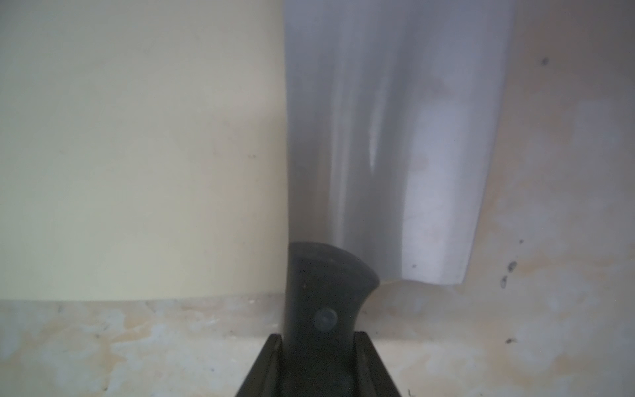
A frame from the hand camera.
(1) Depth reading at the knife at (385, 138)? [centimeters] Roughly is fine. Just the number.
Solution: 8
(2) Depth reading at the cutting board at (138, 155)? [centimeters] Roughly is fine. Just the number.
Solution: 7
(3) Depth reading at the surface at (493, 302)? [centimeters] Roughly is fine. Just the number.
Solution: 9
(4) Depth reading at the surface at (233, 116)? [centimeters] Roughly is fine. Just the number.
Solution: 7
(5) Depth reading at the surface at (575, 61)? [centimeters] Roughly is fine. Just the number.
Solution: 7
